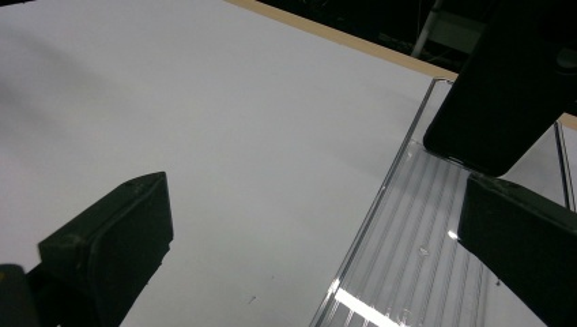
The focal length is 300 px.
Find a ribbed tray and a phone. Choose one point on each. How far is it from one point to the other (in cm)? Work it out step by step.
Ribbed tray: at (408, 259), depth ≈ 21.5 cm
Phone: at (504, 102), depth ≈ 23.7 cm
Difference in the image plane ≈ 14.7 cm
Depth difference = 23.7 - 21.5 = 2.2 cm
Distance = √(difference in the image plane² + depth difference²) = √(14.7² + 2.2²) = 14.9 cm
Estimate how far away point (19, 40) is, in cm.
36.0
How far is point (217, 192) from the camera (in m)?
0.240
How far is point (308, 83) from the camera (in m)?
0.367
